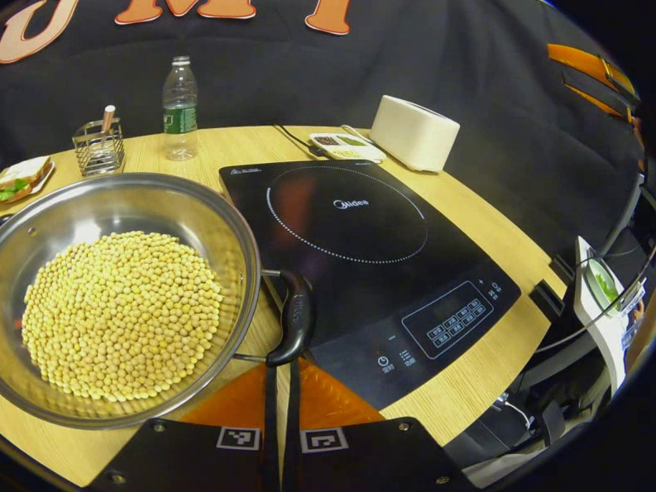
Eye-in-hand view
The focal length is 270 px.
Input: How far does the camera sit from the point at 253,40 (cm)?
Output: I'd say 46.2 cm.
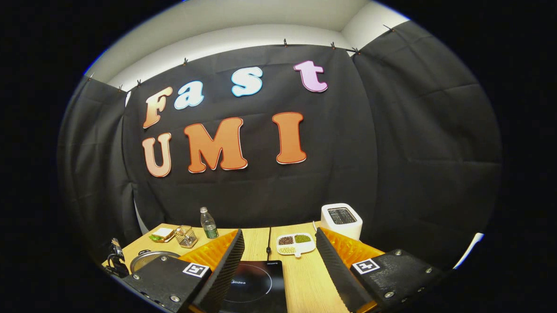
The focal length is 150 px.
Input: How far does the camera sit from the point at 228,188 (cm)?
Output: I'd say 78.9 cm.
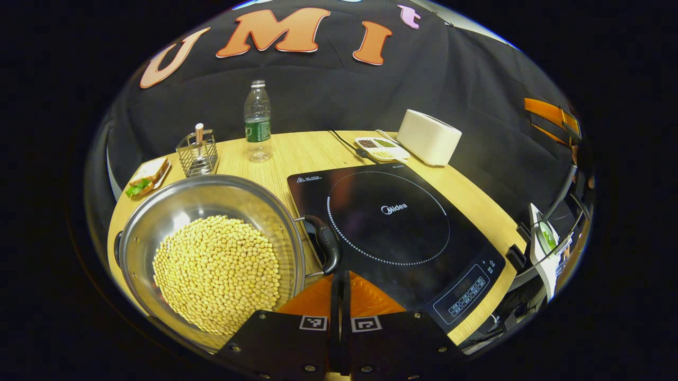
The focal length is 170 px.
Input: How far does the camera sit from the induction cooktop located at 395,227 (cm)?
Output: I'd say 20.4 cm.
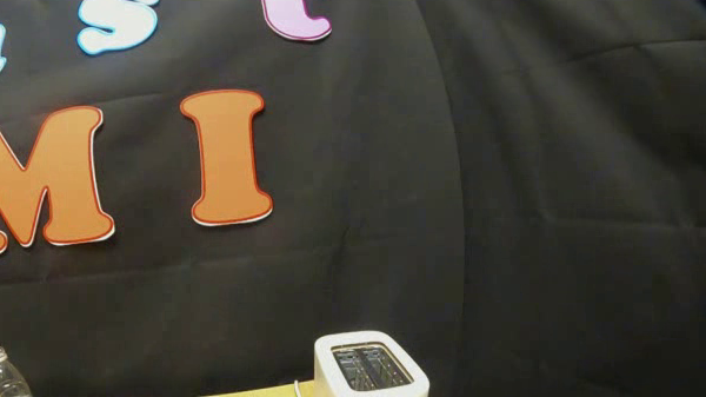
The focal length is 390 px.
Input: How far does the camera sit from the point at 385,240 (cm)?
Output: I'd say 84.0 cm.
